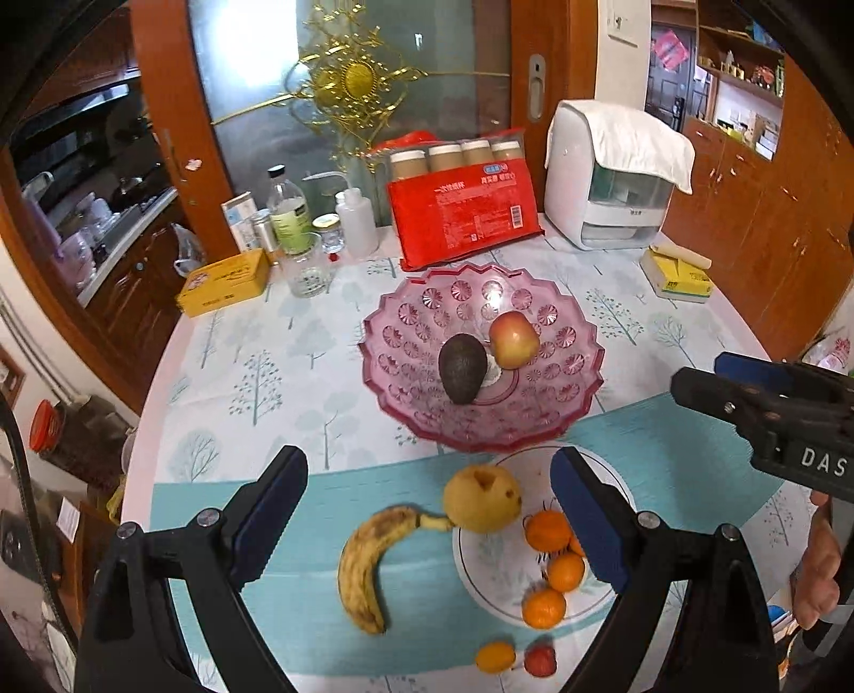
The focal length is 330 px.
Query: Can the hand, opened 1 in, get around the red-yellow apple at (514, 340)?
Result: no
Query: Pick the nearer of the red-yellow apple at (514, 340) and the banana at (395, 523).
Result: banana
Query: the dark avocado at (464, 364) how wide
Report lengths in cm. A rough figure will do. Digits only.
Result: 6
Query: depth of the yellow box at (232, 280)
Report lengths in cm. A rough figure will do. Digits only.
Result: 51
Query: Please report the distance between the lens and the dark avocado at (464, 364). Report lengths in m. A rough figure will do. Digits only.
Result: 0.36
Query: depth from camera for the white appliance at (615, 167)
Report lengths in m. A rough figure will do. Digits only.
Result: 0.40
